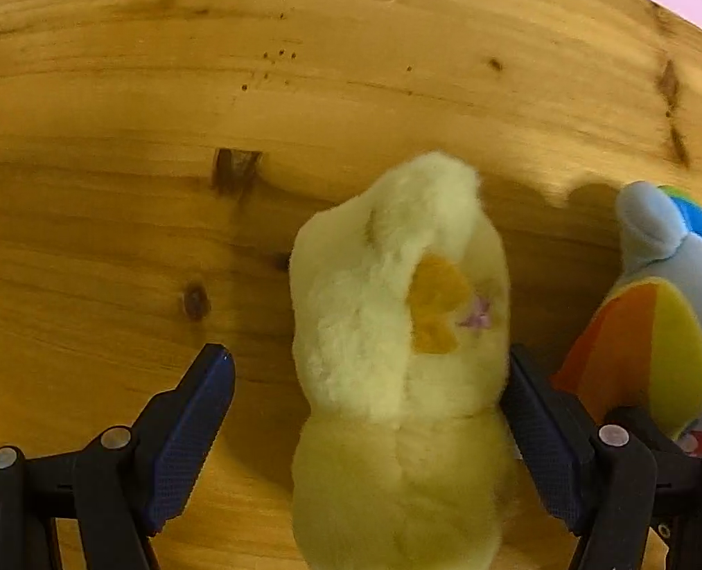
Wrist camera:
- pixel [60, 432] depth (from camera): 13 centimetres
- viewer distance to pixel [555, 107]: 15 centimetres
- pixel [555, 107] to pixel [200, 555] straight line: 23 centimetres
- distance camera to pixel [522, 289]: 15 centimetres
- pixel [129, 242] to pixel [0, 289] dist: 7 centimetres
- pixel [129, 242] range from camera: 14 centimetres
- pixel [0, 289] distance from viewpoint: 13 centimetres
